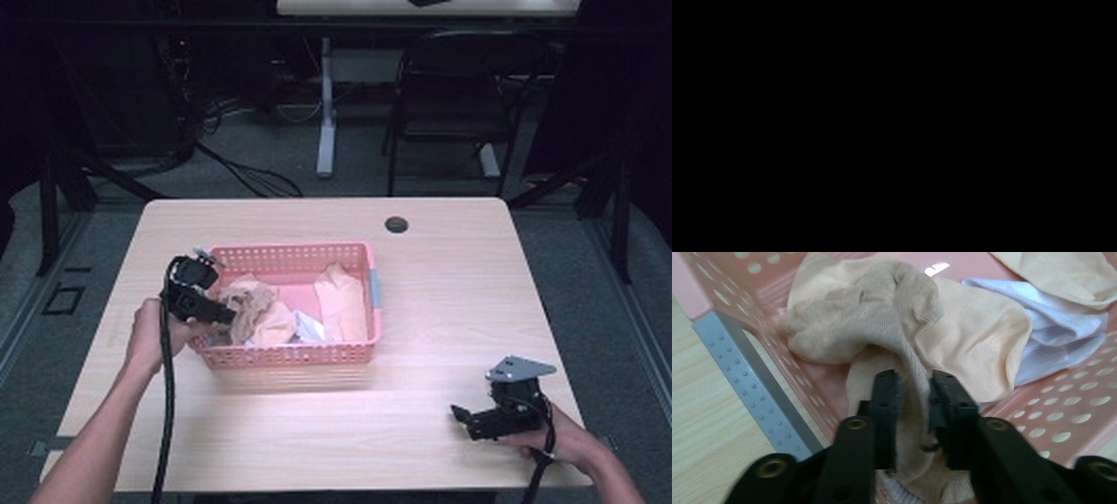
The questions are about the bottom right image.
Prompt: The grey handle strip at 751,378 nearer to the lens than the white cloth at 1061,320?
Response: Yes.

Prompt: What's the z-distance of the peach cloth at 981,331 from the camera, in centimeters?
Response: 16.1

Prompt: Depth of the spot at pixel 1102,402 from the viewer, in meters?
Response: 0.117

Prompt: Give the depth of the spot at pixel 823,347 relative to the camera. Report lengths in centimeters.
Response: 12.6

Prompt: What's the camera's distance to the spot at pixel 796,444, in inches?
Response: 3.4

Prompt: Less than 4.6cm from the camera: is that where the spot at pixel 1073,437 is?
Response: No.

